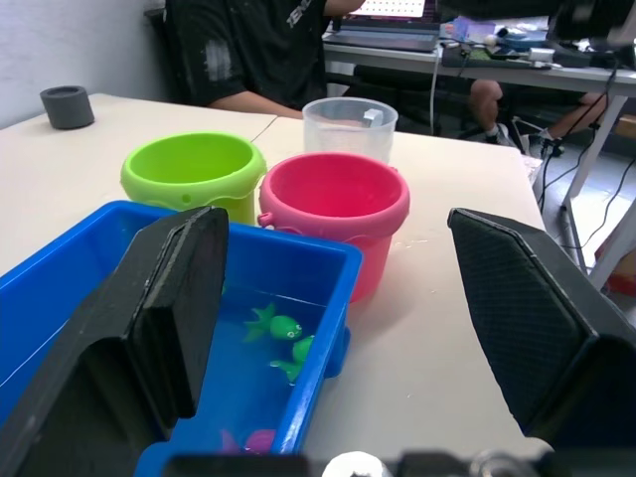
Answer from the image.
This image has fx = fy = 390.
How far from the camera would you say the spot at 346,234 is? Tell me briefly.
27.2 cm.
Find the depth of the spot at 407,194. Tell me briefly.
29.3 cm.
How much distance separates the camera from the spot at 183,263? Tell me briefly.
I'd estimate 6.6 cm.
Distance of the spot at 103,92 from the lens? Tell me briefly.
It's about 82.5 cm away.
